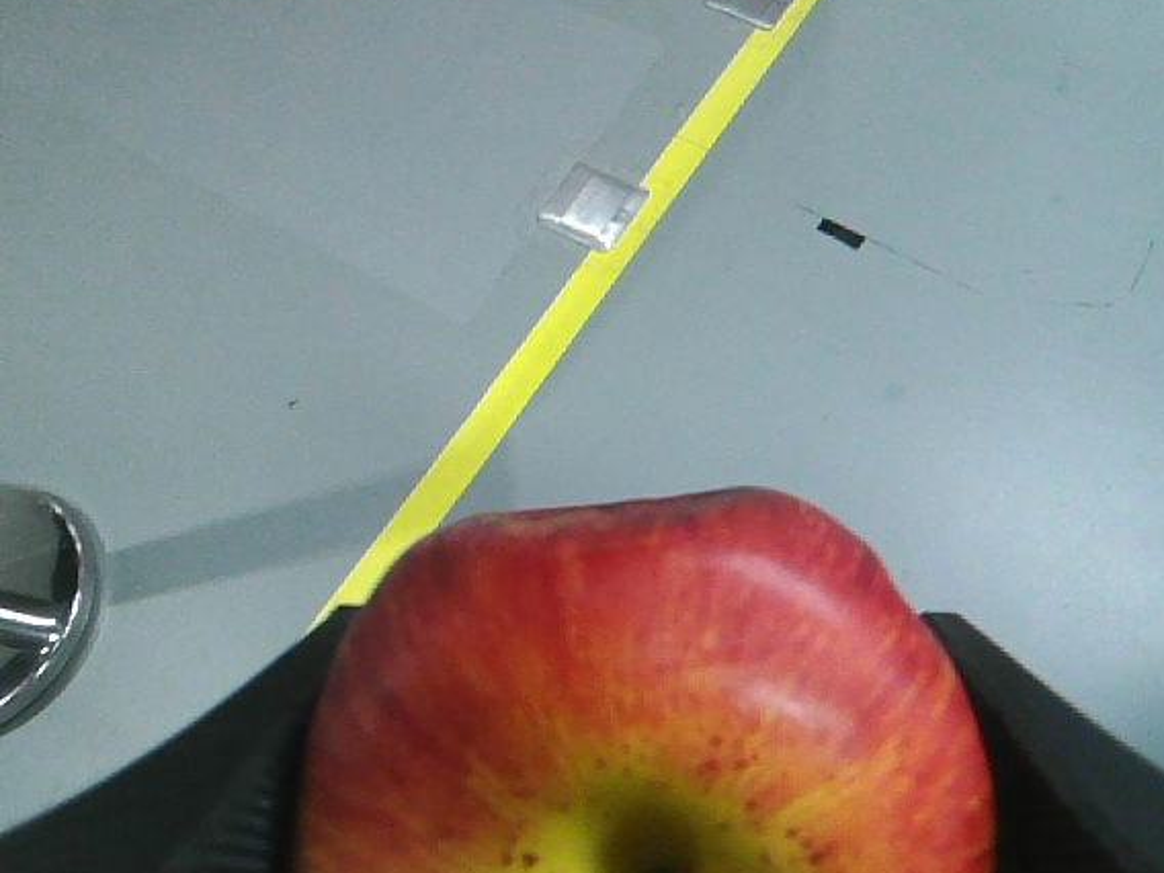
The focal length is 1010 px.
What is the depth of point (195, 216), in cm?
143.0
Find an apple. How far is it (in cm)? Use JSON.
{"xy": [644, 726], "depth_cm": 8.2}
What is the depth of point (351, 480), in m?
1.231
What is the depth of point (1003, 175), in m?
1.336
